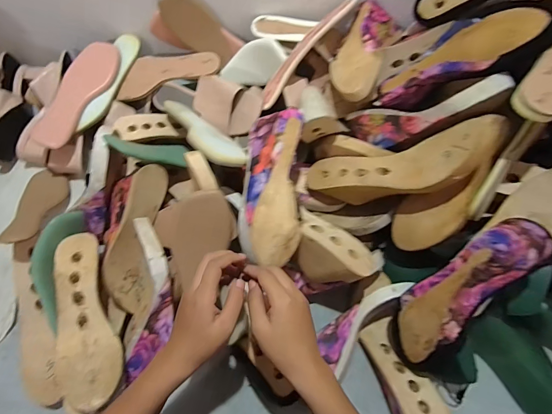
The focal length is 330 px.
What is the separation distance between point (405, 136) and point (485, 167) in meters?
0.114

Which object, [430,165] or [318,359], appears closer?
[318,359]

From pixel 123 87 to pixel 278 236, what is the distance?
0.447 metres

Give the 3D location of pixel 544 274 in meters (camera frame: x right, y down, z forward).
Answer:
(0.362, 0.089, 0.496)

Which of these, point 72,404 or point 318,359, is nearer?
point 318,359

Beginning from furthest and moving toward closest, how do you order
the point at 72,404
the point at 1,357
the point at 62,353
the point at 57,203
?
the point at 57,203
the point at 1,357
the point at 62,353
the point at 72,404

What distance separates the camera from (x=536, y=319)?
55.4 centimetres

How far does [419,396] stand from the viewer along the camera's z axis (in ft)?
1.612

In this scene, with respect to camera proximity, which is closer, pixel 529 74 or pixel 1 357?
pixel 529 74

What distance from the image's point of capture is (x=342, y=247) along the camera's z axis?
0.482 metres

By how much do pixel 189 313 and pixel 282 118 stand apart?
28.6 centimetres

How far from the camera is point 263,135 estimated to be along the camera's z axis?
1.623 feet

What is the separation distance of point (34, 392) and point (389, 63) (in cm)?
77.0

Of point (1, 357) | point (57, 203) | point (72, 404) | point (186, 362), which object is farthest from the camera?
point (57, 203)

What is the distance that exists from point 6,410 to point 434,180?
2.272 feet

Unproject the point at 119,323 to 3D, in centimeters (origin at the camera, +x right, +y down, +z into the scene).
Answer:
(-24.2, 17.9, 49.8)

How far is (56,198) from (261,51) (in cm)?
47.0

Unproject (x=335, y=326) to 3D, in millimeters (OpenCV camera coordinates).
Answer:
(86, 179, 520)

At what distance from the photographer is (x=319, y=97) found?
0.524 m

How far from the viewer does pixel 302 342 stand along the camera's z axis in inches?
13.91

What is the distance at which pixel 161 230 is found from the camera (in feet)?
1.739

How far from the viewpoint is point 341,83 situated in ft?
1.820

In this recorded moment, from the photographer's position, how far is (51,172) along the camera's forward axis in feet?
1.972
